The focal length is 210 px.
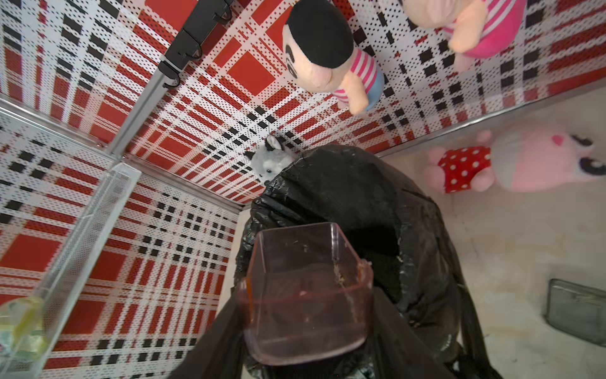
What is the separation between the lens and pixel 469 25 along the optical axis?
22.8 centimetres

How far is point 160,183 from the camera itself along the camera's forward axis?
29.58 inches

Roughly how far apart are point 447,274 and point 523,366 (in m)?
0.255

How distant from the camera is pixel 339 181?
1.015 ft

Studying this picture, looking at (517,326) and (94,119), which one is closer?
(517,326)

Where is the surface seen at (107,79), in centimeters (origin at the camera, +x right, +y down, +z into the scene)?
(-42.1, -21.2, 45.0)

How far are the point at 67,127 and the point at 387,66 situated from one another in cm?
83.4

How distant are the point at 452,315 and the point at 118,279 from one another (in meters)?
0.806

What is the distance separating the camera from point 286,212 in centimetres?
31.9

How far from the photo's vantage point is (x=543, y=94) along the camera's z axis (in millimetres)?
400

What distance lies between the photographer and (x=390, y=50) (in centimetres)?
37.2

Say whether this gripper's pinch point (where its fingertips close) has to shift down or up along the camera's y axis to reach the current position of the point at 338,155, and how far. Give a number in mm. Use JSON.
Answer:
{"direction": "up", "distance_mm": 85}

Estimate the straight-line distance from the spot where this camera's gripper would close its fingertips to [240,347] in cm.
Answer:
3.0

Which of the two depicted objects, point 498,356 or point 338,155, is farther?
point 498,356

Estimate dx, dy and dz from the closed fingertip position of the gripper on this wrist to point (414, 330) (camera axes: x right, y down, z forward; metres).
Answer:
(0.076, 0.044, 0.054)

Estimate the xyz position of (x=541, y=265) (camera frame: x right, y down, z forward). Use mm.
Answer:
(341, 107, 306)

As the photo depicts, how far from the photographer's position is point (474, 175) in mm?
345

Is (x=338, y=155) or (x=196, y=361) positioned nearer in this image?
(x=196, y=361)

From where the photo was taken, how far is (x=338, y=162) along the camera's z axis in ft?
0.883

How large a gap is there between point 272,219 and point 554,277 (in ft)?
1.310

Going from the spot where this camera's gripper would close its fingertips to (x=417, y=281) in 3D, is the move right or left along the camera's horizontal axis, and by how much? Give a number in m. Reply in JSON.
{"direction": "right", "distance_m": 0.079}

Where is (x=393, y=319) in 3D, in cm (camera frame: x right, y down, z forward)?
(3.0, 4.2, 7.2)

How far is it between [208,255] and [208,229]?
0.093 meters

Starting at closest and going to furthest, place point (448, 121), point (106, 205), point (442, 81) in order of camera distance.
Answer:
point (442, 81)
point (448, 121)
point (106, 205)

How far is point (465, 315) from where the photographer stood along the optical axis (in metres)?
0.202

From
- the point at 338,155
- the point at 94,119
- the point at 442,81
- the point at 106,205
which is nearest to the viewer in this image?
the point at 338,155

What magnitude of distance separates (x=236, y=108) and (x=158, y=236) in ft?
1.674
